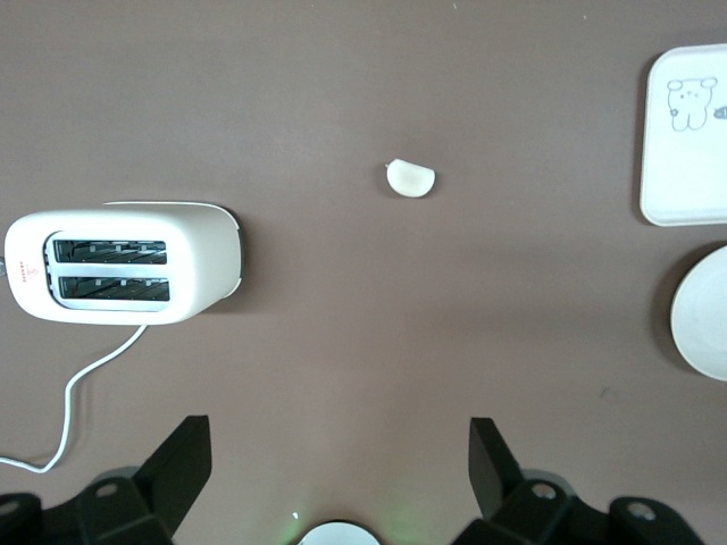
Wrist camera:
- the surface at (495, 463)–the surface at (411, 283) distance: 20.3 in
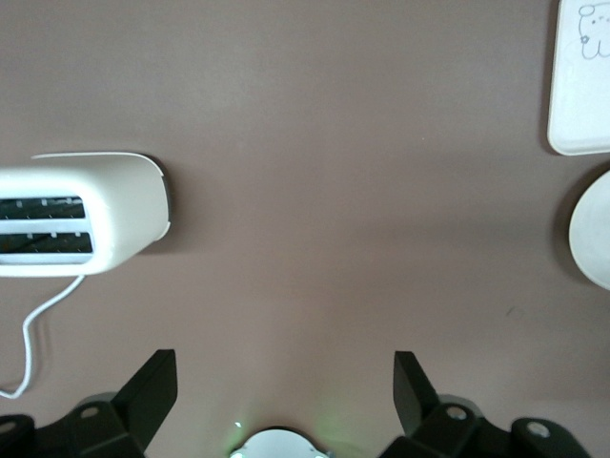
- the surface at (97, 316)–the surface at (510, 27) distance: 30.3 in
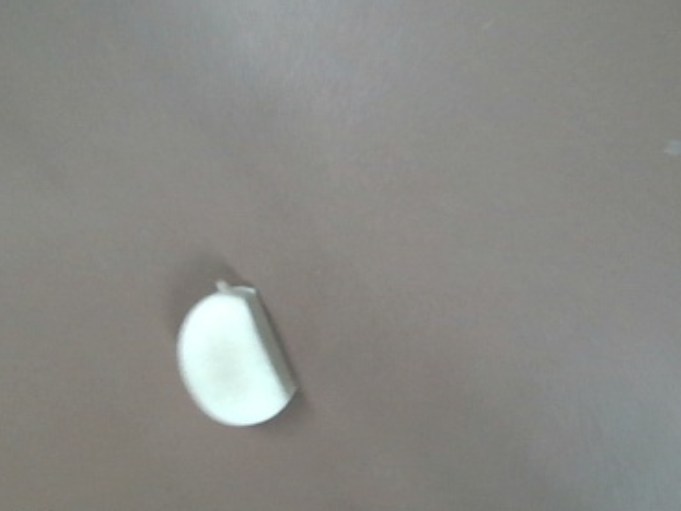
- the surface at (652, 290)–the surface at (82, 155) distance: 11.2 in
